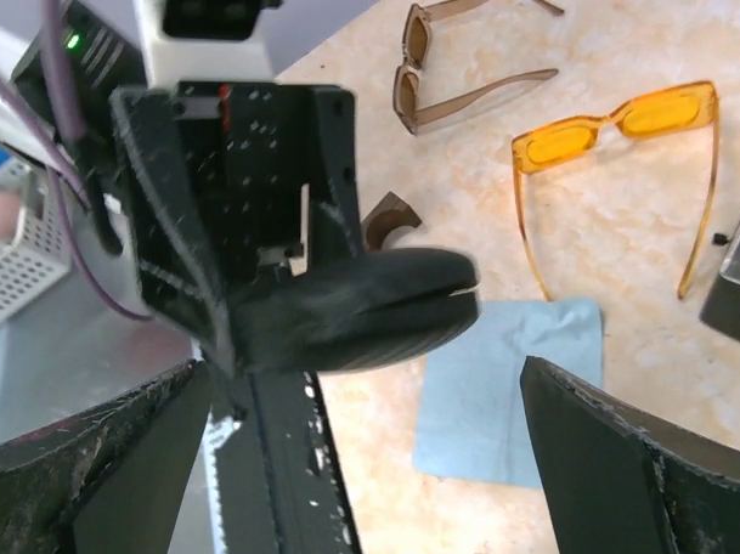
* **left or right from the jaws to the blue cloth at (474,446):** right
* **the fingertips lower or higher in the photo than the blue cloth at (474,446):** higher
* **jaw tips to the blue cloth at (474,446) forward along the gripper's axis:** 8.3 cm
